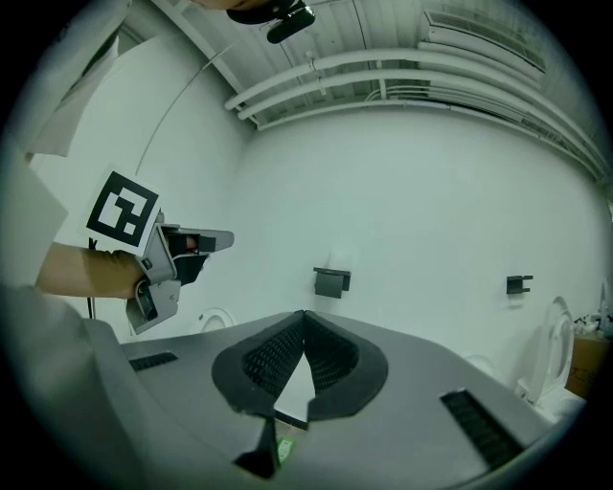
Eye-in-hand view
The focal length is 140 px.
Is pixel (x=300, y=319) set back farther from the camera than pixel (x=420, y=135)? no
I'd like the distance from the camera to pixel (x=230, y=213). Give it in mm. 1297 millimeters
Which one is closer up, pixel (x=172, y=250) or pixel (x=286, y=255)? pixel (x=172, y=250)
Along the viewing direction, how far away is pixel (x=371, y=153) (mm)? 862 millimeters
